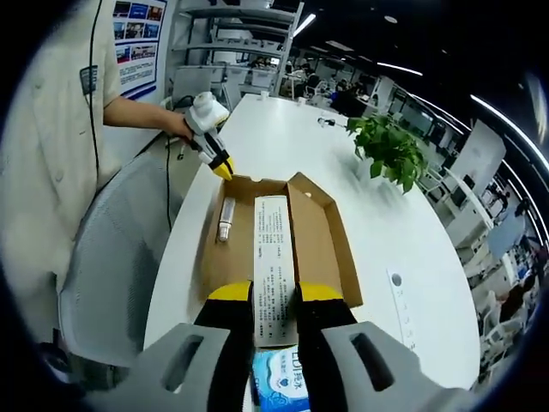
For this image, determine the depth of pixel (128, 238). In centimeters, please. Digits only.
28.1
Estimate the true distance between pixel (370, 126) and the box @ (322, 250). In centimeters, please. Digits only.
52.1
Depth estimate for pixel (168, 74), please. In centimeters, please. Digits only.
159.2
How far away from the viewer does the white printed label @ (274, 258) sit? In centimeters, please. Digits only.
11.7
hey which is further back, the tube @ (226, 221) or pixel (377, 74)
pixel (377, 74)
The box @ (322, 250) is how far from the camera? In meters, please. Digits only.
0.382
